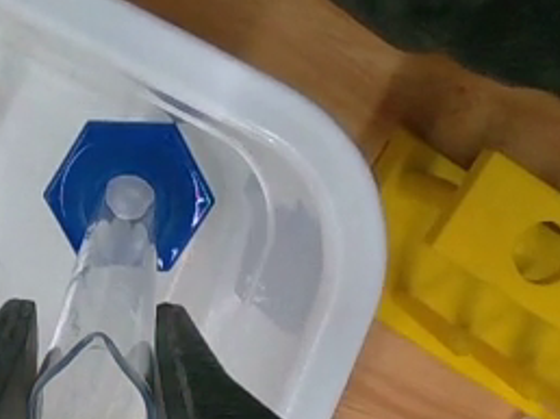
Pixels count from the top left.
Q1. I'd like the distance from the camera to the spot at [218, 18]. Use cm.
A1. Estimated at 35.8 cm.

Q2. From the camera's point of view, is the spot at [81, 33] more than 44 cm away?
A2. Nope.

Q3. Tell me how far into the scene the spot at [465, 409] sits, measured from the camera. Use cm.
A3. It's about 40.8 cm away.

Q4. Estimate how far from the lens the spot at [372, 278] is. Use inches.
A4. Approximately 7.8 in.

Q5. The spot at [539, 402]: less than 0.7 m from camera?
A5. Yep.

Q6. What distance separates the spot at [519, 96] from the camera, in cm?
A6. About 38.8 cm.

